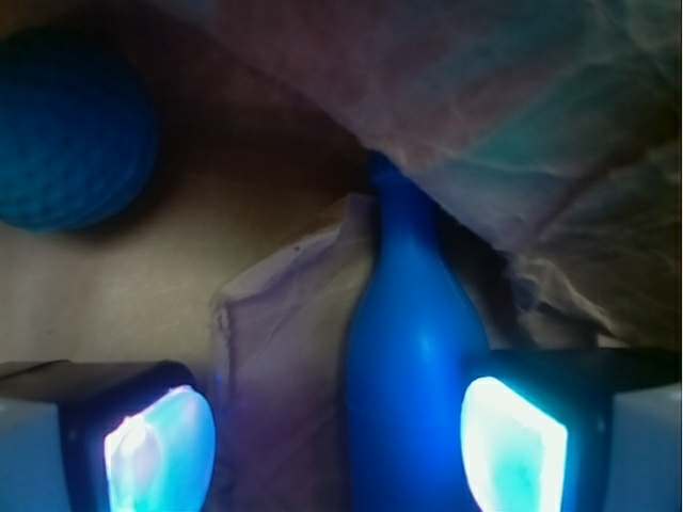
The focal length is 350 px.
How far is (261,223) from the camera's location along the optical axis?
0.10 metres

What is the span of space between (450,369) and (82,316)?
0.09 meters

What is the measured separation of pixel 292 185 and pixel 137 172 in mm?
39

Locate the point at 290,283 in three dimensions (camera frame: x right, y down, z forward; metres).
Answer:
(-0.009, 0.006, 0.091)

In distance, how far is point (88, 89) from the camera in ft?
0.21

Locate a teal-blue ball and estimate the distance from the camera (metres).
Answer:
(69, 132), 0.062 metres

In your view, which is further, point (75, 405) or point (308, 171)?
point (308, 171)

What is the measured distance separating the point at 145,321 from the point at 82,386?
0.117 feet

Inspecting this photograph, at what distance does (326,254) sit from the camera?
93mm

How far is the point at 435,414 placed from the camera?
3.01 inches

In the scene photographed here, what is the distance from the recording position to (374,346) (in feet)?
0.27

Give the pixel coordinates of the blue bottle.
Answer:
(411, 364)

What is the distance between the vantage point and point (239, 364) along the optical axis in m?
0.09

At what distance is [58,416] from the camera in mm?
42

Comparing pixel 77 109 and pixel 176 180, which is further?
pixel 176 180

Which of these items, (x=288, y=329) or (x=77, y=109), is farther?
(x=288, y=329)

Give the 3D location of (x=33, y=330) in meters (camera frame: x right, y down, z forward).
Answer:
(-0.070, 0.017, 0.079)

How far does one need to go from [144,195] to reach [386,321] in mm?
68

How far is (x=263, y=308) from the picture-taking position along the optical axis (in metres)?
0.09
